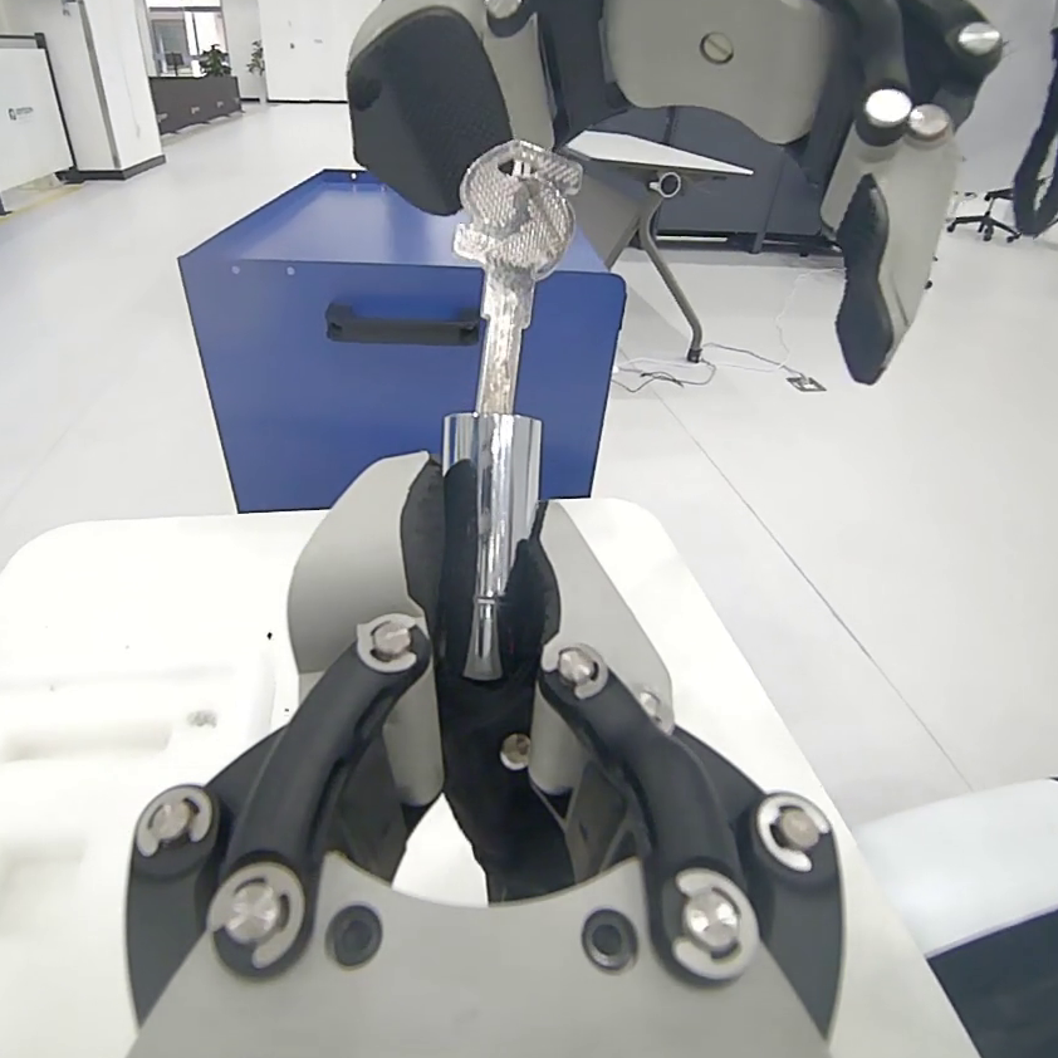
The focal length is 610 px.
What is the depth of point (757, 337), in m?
2.84
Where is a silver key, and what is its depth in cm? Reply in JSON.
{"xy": [512, 192], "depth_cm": 11.7}
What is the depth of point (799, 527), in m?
1.67
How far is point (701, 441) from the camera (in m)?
2.02
